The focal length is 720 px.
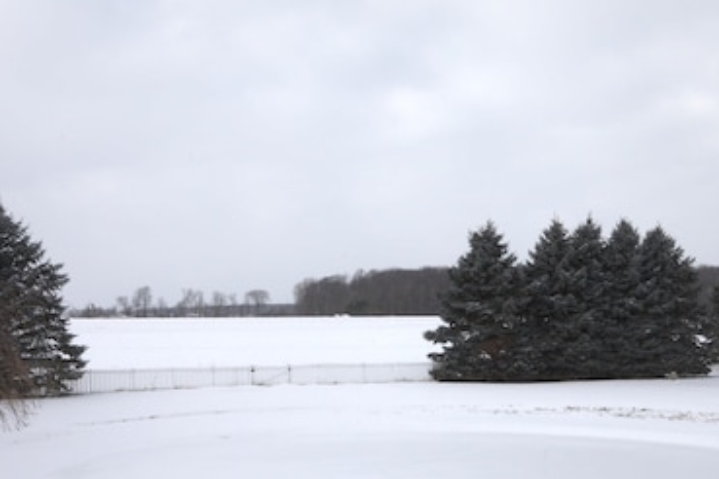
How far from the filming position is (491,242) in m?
30.9

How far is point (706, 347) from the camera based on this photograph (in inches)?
1275

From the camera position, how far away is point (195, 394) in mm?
25923

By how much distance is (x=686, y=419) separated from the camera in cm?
2024

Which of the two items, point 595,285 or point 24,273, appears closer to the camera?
point 24,273

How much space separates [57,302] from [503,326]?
58.0 ft

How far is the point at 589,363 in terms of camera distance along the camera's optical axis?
3064 centimetres

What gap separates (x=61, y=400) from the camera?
25.1 meters

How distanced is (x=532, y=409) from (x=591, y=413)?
1.89 metres

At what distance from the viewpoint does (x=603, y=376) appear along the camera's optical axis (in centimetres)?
3145

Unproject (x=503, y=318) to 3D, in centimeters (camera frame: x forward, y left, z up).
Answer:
(3000, -614, -334)

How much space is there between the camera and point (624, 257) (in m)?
32.2

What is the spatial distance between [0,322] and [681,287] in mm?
30140

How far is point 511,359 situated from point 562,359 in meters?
2.31

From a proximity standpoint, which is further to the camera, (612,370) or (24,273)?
(612,370)

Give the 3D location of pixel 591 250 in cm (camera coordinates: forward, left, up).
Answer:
(3204, -1050, -48)

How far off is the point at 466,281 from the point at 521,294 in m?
2.45

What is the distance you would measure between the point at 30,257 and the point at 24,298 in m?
3.86

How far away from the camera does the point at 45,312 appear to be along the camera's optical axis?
999 inches

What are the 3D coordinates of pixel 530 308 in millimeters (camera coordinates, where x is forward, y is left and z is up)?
(31103, -7573, -3039)
